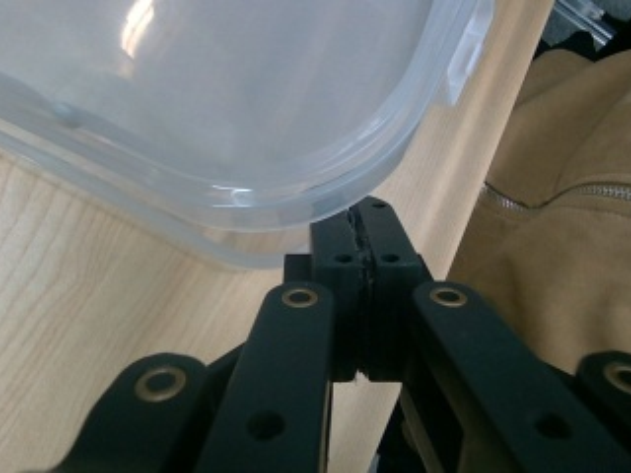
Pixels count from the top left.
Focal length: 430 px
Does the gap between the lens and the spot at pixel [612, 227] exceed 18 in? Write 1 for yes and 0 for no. 0
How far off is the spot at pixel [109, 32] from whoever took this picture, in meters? 0.228 m.
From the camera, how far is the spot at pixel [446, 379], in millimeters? Its depth is about 64 mm.
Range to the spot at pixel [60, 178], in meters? The depth is 0.219 m.
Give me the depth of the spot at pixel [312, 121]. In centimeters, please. Approximately 24.8 cm.
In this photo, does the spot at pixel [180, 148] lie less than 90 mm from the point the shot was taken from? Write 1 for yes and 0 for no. 0
